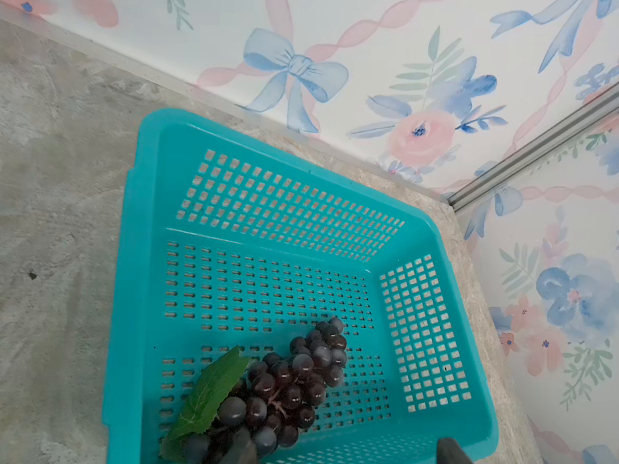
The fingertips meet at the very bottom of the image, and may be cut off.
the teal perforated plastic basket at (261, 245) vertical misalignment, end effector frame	Down: 8 cm.
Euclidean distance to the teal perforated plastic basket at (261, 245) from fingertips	31 cm.
